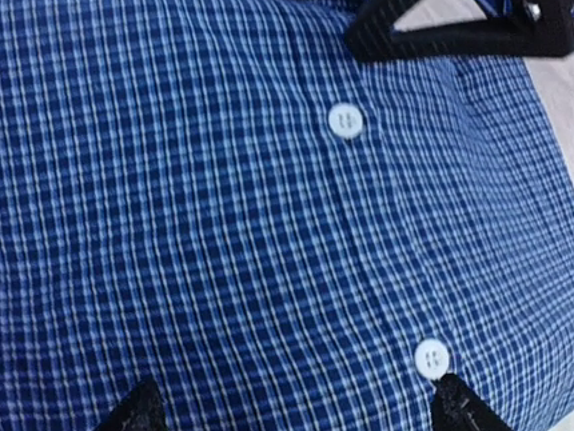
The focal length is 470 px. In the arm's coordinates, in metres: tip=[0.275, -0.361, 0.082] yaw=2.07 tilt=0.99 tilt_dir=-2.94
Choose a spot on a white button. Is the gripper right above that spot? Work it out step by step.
White button: pixel (346, 116)
Where the gripper would land: (247, 399)
Error right in the picture ≈ 0.033 m
Error up in the picture ≈ 0.097 m
Picture right, in the arm's axes = (cos(yaw), sin(yaw)) = (cos(2.07), sin(2.07)) = (-0.479, 0.878)
Picture up, in the arm's axes = (-sin(yaw), cos(yaw)) = (-0.878, -0.479)
Move = error right × picture right + error up × picture up = 0.033 × (-0.479, 0.878) + 0.097 × (-0.878, -0.479) = (-0.101, -0.017) m
Goal = tip + move = (0.275, -0.361) + (-0.101, -0.017) = (0.174, -0.378) m
Distance to move = √((-0.101)² + (-0.017)²) = 0.102 m
Lined up (within 0.02 m)? 0.102 ≥ 0.02, so no
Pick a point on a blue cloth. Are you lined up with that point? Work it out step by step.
Blue cloth: pixel (128, 200)
Where the gripper would land: (247, 399)
Error right in the picture ≈ -0.038 m
Error up in the picture ≈ 0.057 m
Picture right, in the arm's axes = (cos(yaw), sin(yaw)) = (cos(2.07), sin(2.07)) = (-0.479, 0.878)
Picture up, in the arm's axes = (-sin(yaw), cos(yaw)) = (-0.878, -0.479)
Move = error right × picture right + error up × picture up = -0.038 × (-0.479, 0.878) + 0.057 × (-0.878, -0.479) = (-0.032, -0.061) m
Goal = tip + move = (0.275, -0.361) + (-0.032, -0.061) = (0.243, -0.422) m
Distance to move = √((-0.032)² + (-0.061)²) = 0.069 m
Lined up (within 0.02 m)? 0.069 ≥ 0.02, so no
